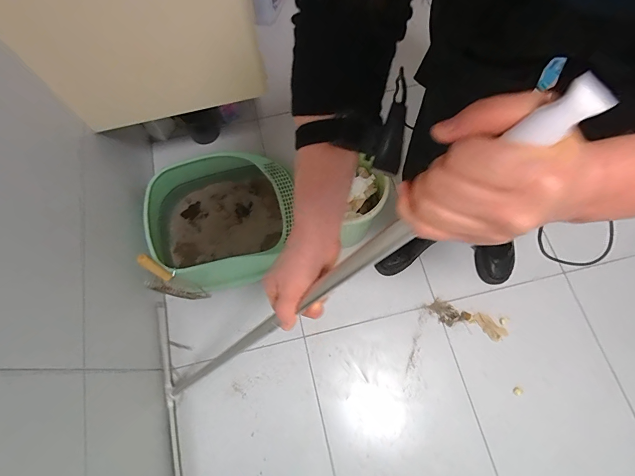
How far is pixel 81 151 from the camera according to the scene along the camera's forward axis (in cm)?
83.9

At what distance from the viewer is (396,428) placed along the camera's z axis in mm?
946

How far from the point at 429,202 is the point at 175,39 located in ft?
2.575

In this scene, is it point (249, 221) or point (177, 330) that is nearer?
point (177, 330)

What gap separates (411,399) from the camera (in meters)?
0.968

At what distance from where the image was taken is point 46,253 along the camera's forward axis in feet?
2.327

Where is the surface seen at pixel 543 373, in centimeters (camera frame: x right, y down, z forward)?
(63.7, 38.2, 99.5)

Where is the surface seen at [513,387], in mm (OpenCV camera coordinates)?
(547, 415, 983)

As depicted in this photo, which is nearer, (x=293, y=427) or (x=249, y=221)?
(x=293, y=427)

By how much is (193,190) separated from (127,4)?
567 mm

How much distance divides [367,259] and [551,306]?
0.989 m

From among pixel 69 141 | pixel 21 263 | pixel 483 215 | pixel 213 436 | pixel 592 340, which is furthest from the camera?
pixel 592 340

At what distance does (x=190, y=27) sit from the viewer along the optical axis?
74.7 cm

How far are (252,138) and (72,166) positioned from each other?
642 mm

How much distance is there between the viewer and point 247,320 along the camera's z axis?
1045 millimetres

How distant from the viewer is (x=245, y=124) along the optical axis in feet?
4.306

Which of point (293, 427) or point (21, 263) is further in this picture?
point (293, 427)

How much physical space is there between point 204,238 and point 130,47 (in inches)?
21.34

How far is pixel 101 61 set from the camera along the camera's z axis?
74.1 centimetres

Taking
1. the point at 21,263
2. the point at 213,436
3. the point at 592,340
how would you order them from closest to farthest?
the point at 21,263 < the point at 213,436 < the point at 592,340

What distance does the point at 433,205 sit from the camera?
0.700 feet

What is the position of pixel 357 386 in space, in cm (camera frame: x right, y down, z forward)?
(11.1, 40.9, 97.0)

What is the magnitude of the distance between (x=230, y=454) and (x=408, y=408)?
1.588 ft
